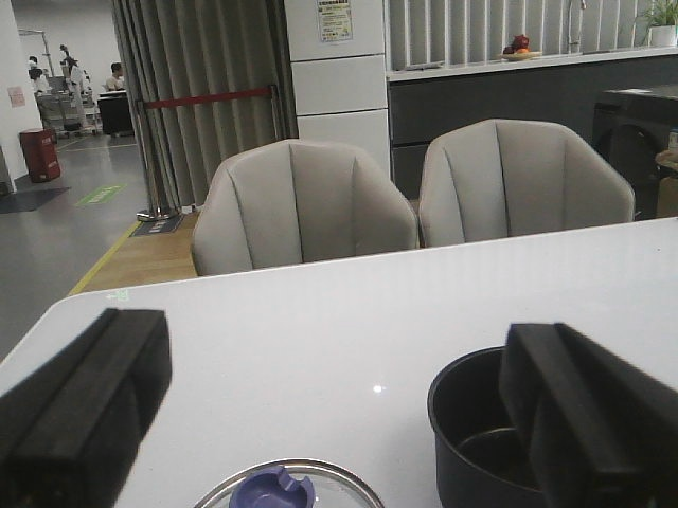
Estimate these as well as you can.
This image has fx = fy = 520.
Which is the far one, the surface at (372, 481) or the surface at (388, 401)? The surface at (388, 401)
Which is the far one, the surface at (515, 400) or the surface at (543, 170)? The surface at (543, 170)
Which is the far one, the surface at (468, 129) or the surface at (373, 429)? The surface at (468, 129)
how far away is the surface at (372, 481) from the surface at (515, 400) 39.2 cm
Compute the norm of the vector from the surface at (373, 429) to the surface at (388, 401). 4.4 cm
